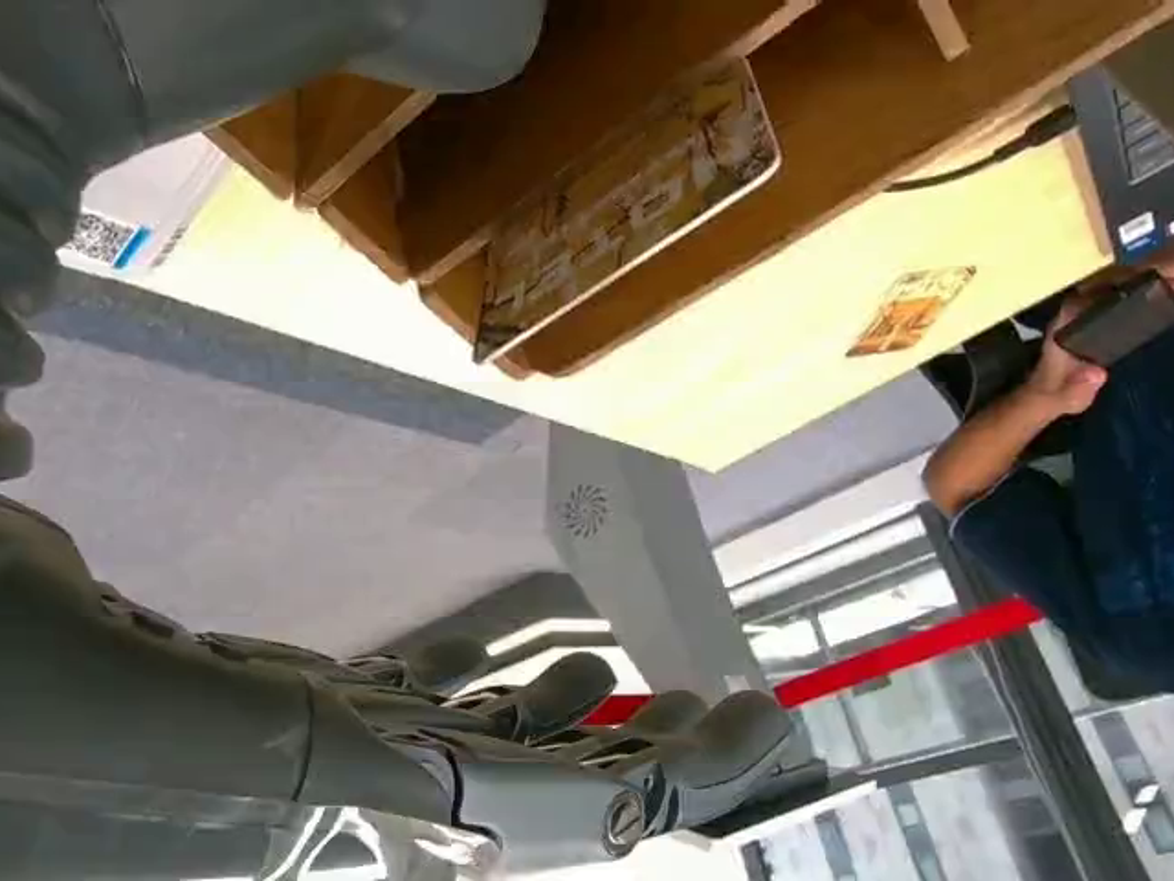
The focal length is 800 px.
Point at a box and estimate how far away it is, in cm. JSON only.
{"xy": [626, 204], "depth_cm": 12.6}
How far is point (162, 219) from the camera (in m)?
0.248
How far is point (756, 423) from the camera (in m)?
0.567
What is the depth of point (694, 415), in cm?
53.3
